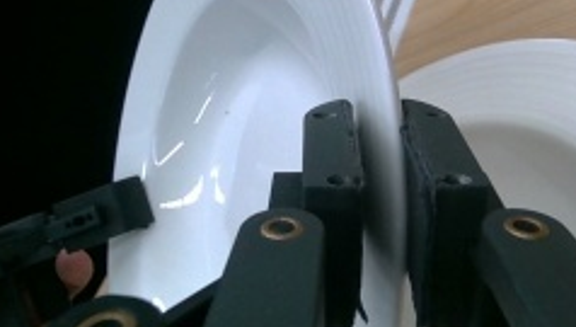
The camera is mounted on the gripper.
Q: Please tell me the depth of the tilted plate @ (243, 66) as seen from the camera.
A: 0.213 meters
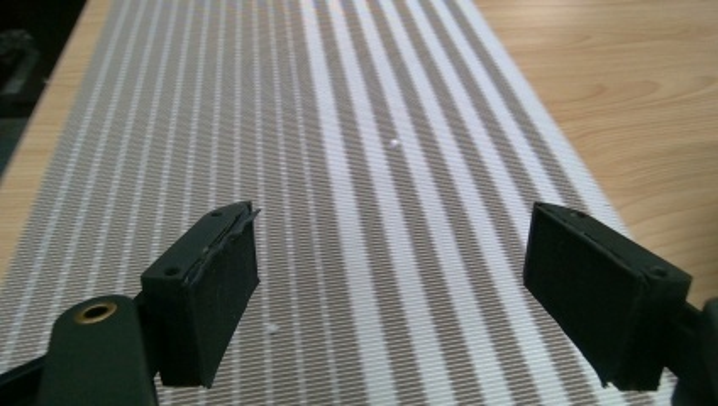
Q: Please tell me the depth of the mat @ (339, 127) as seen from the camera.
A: 0.224 meters
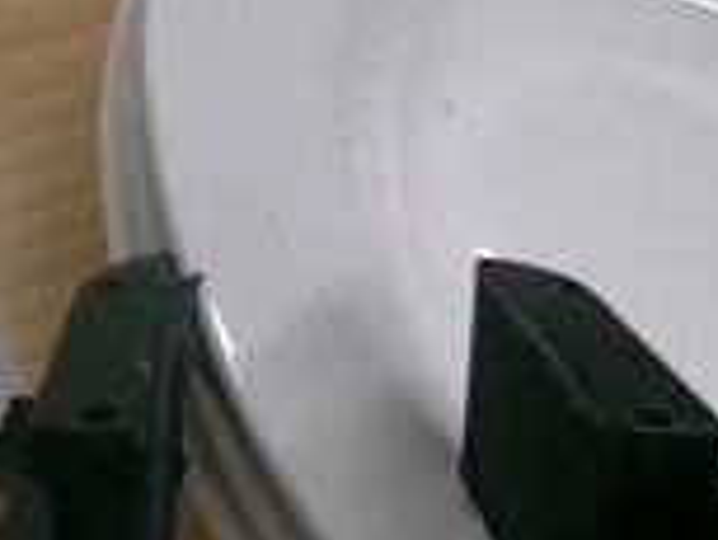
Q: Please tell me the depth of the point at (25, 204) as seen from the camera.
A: 0.157 meters
